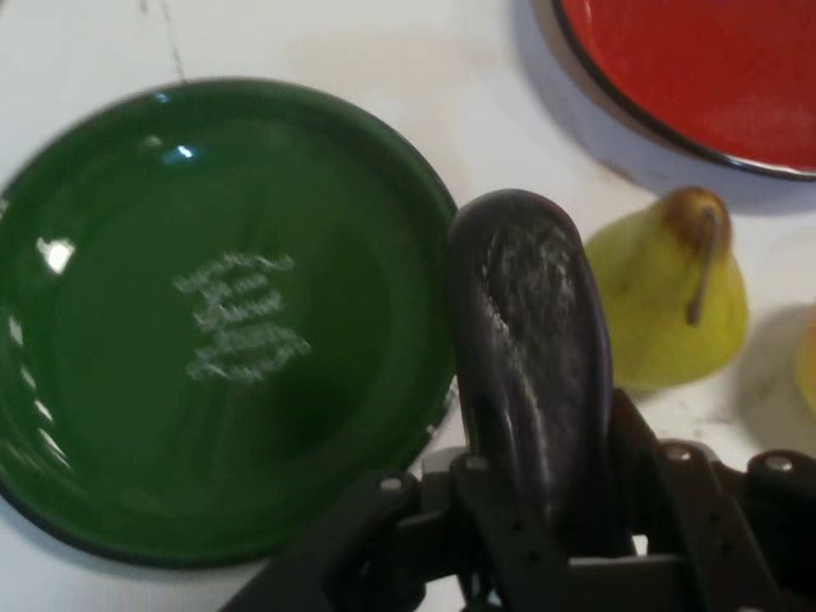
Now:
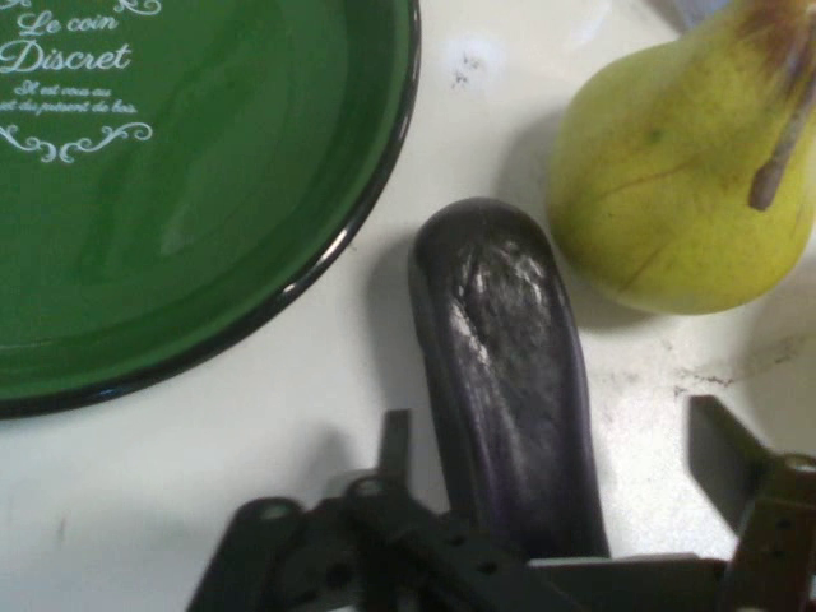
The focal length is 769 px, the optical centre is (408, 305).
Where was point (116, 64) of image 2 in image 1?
[276, 307]
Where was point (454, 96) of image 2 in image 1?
hidden
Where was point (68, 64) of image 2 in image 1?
[245, 315]
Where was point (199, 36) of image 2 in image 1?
[321, 275]
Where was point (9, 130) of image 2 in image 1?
[220, 367]
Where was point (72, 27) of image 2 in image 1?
[240, 289]
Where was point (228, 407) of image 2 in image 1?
hidden
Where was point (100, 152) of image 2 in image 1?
[280, 368]
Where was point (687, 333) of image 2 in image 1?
[693, 392]
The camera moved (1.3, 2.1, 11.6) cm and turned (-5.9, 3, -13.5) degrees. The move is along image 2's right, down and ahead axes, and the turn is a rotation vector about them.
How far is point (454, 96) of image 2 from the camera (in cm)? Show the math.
Match in image 1: hidden, so can't triangulate
Depth by eye ≈ 25.4 cm
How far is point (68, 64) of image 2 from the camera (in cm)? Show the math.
Match in image 1: (245, 315)
Lens distortion: small
Without the rotation = (245, 315) rotated by (5.9, -3, 13.5) degrees = (213, 192)
Parallax in x = 213 − 68 = 145 px
Pixels from centre = 213 − 408 = -195 px
Depth = (focal length × move right − pixels from centre × move ahead) / parallax = (769 × 1.3 − (-195) × 11.6) / 145 = (999.7 − (-2262)) / 145 = 3261.7 / 145 = 22.5 cm
